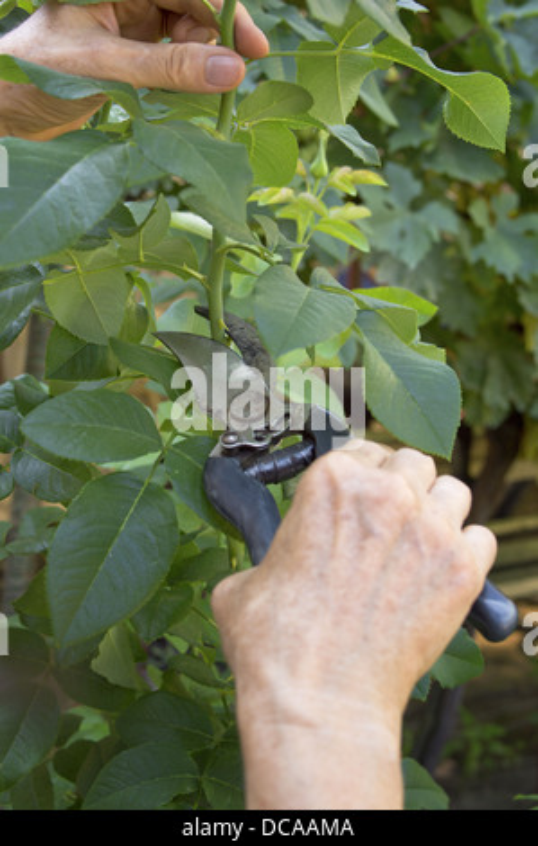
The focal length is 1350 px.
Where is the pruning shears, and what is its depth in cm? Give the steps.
Pixel: (269, 454)
Edges: (157, 335), (499, 641)
Span in the image = sqrt((499 - 157)^2 + (641 - 335)^2) = 459 px
Actual span ≈ 18.9 cm
Depth = focal length * actual span / span in the image = 1350 * 18.9 / 459 = 55.6 cm
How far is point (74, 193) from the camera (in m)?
0.484
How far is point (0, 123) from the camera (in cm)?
62.9
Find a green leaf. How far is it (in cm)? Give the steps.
Pixel: (108, 555)
Edges: (62, 645), (146, 485)
Span in the image = sqrt((146 - 62)^2 + (645 - 485)^2) = 181 px
Actual span ≈ 7.2 cm
Depth = focal length * actual span / span in the image = 1350 * 7.2 / 181 = 53.7 cm
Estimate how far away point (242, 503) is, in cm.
53.5
